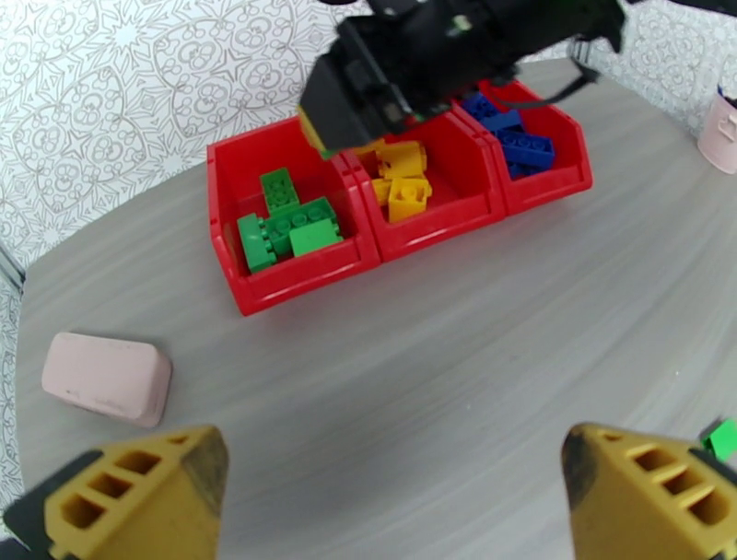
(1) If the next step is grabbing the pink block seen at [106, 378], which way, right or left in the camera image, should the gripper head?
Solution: Left
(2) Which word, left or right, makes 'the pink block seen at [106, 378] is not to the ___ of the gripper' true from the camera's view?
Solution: Right
